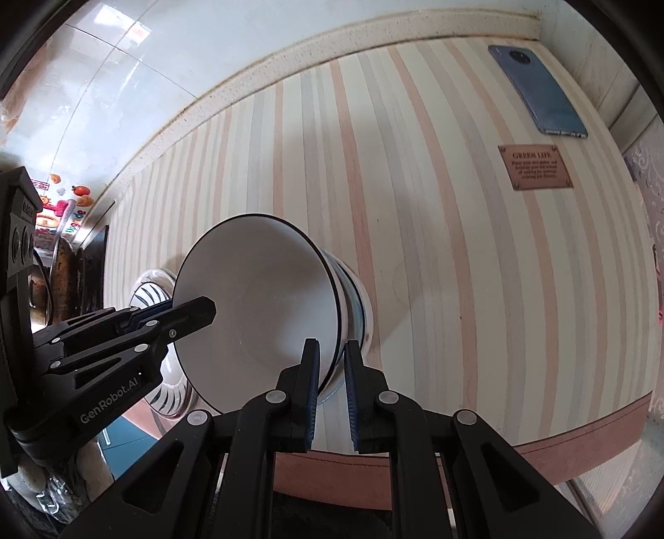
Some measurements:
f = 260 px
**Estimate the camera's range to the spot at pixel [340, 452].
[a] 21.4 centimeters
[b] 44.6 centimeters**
a

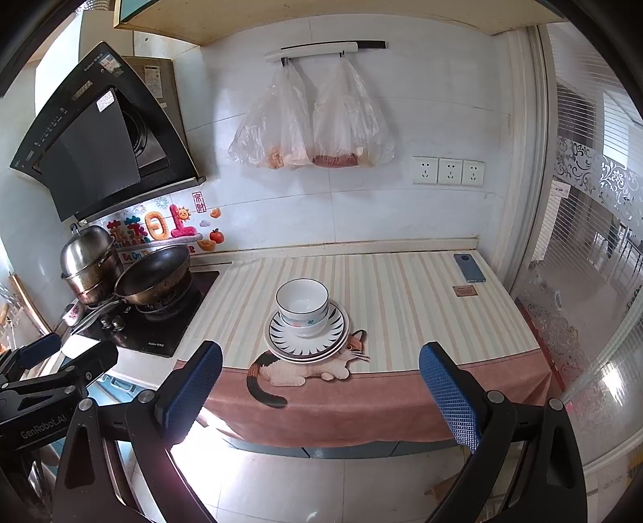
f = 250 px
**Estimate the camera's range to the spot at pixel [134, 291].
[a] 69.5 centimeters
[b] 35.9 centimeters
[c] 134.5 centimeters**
a

